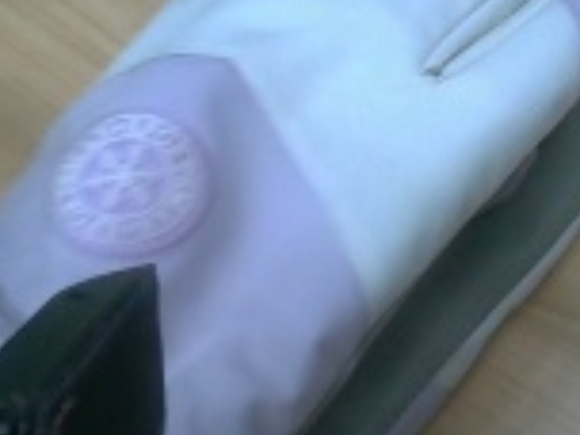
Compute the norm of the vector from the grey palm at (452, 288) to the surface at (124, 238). 83 mm
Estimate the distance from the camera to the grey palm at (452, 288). 195 mm
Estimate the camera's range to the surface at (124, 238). 149 mm
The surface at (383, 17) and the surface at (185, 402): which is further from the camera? the surface at (383, 17)
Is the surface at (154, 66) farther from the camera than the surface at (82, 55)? no
